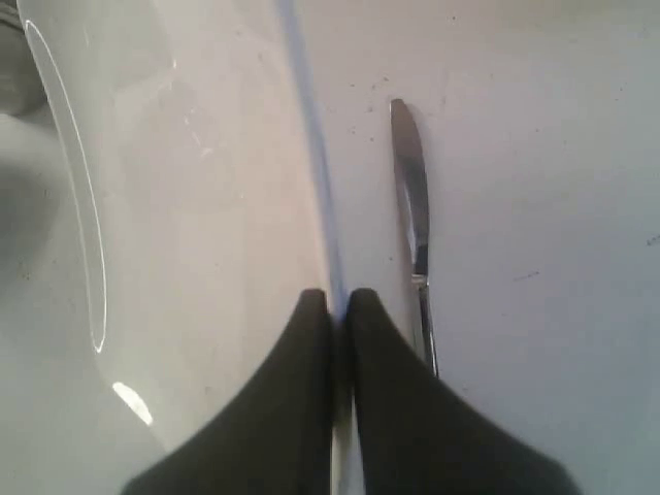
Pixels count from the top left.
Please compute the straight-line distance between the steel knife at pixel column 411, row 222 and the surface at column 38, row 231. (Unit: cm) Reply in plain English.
The vector from the steel knife at pixel column 411, row 222 to the surface at column 38, row 231 has a length of 25.9 cm.
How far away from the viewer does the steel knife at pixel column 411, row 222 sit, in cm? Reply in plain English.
Relative to the camera, the steel knife at pixel column 411, row 222 sits at a depth of 30.1 cm.
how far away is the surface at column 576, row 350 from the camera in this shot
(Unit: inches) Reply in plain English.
The camera sees the surface at column 576, row 350 at a depth of 10.7 in.
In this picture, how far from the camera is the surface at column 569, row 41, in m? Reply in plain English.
The surface at column 569, row 41 appears at a camera distance of 0.292 m.
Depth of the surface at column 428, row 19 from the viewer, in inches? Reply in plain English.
Along the camera's viewing axis, the surface at column 428, row 19 is 12.4 in out.
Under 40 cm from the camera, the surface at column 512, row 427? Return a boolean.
true
